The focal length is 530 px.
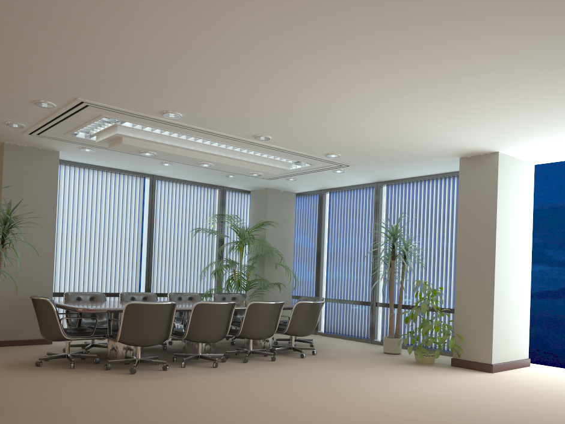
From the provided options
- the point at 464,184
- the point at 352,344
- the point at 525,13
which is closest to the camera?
the point at 525,13

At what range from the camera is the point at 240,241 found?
34.1 ft

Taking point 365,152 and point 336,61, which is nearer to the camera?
point 336,61

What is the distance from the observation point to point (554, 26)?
3.84 metres

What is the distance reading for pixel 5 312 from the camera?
25.7 ft

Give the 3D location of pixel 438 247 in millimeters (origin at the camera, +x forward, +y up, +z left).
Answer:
(9082, -606, -2691)

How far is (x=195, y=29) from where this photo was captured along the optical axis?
4138 mm

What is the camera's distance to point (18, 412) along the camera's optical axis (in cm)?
432

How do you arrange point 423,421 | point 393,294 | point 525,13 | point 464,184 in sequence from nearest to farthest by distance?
1. point 525,13
2. point 423,421
3. point 464,184
4. point 393,294

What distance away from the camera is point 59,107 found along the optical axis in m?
6.24

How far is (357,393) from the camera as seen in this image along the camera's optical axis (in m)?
5.48

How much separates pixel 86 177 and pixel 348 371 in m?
5.83

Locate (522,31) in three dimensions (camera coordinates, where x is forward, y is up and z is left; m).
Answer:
(3.93, 1.28, -1.72)

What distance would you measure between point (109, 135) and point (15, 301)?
120 inches

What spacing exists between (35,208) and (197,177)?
10.1 ft

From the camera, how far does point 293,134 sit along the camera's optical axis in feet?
22.9

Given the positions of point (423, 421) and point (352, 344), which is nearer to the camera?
point (423, 421)

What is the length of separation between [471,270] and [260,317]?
3074mm

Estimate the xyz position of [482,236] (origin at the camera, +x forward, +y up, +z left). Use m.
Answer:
(7.43, -0.34, -2.81)

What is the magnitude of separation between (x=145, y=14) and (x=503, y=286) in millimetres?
5838

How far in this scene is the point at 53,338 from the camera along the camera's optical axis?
6313mm

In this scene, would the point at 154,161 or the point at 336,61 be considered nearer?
the point at 336,61

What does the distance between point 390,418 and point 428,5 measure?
3.30 meters
